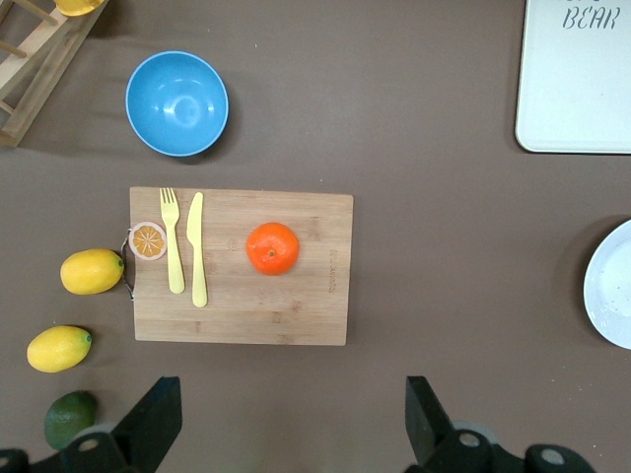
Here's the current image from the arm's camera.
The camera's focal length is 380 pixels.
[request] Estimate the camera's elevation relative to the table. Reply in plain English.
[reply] The camera is at 58.6 centimeters.
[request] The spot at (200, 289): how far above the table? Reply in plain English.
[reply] It's 1.7 centimeters up.
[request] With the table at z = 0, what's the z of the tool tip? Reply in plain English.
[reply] The tips are 43.2 centimeters up.
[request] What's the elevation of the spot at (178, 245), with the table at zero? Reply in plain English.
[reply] It's 1.6 centimeters up.
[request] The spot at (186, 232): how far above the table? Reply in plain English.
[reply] It's 1.6 centimeters up.
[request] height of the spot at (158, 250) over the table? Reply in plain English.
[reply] It's 1.8 centimeters up.
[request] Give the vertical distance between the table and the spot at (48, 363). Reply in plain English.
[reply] It's 5.5 centimeters up.
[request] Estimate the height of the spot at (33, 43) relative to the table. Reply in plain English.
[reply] It's 5.2 centimeters up.
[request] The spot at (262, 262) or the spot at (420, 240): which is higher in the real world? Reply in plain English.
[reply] It's the spot at (262, 262).
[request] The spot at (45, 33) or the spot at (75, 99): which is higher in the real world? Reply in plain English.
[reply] The spot at (45, 33) is higher.
